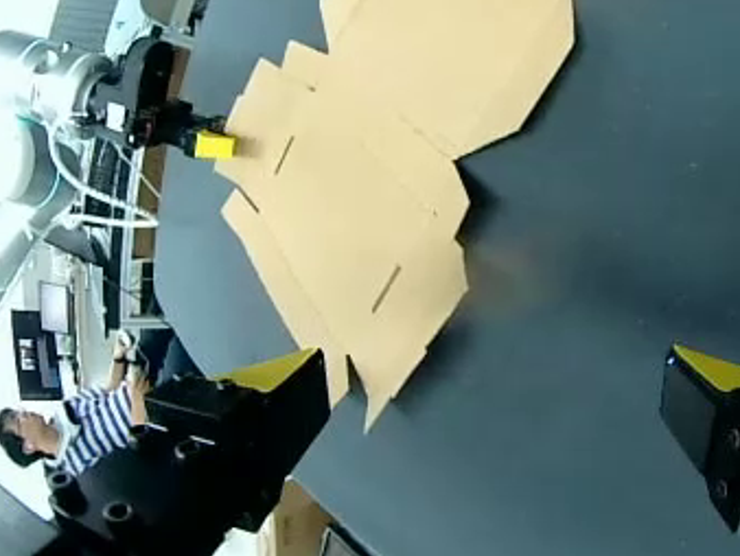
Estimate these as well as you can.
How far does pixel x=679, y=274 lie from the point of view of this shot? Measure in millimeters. about 187 millimeters
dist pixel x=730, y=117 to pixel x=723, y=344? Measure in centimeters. about 11.4 centimeters
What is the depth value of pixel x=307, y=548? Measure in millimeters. about 1315 millimeters
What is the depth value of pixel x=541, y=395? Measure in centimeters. about 24.8 centimeters
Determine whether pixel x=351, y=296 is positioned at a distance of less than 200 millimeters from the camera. no
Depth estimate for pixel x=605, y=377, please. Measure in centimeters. about 21.9 centimeters
